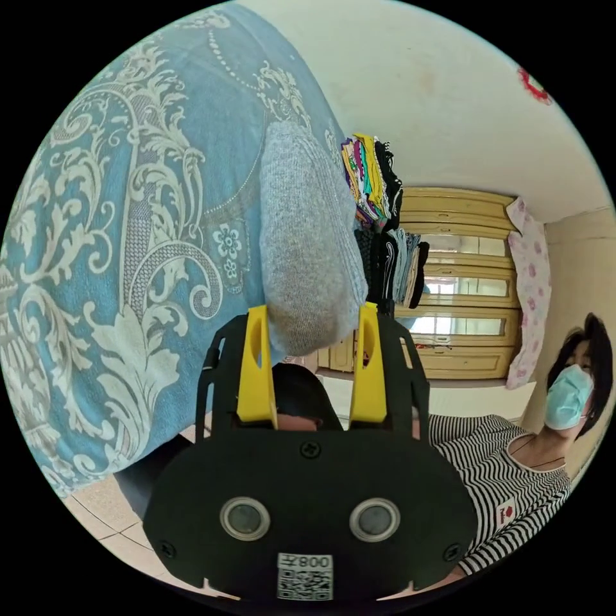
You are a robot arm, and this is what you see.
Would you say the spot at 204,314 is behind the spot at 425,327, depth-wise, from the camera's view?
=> No
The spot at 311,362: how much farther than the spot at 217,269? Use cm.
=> Around 150.5 centimeters, I think.
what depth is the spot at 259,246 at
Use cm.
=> Maybe 18.8 centimeters.
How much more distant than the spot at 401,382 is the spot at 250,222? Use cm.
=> By about 10.2 centimeters.
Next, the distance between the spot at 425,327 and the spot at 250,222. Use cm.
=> 154.7 centimeters or so.
